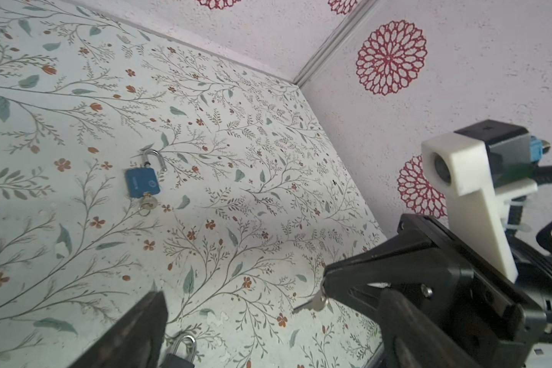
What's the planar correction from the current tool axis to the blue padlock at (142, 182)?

The in-plane displacement from the gripper axis to the blue padlock at (142, 182) amounts to 17.1 cm left and 9.4 cm down.

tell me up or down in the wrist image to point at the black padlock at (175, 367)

Go down to aim at the black padlock at (175, 367).

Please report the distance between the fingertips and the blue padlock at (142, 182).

30.6 cm in a straight line.

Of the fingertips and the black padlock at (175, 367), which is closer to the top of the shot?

The fingertips are nearer the top of the shot than the black padlock at (175, 367).

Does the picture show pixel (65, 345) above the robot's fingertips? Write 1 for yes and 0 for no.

0.

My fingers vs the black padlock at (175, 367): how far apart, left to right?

About 9.7 cm left, I think.

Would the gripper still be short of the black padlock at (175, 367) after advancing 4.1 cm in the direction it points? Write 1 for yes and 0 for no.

1

